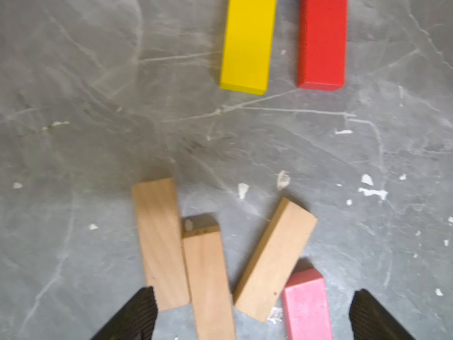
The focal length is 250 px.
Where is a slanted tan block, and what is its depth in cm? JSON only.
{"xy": [274, 259], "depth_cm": 17.0}
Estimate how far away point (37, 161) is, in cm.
15.7
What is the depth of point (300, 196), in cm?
18.5
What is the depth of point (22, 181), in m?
0.156
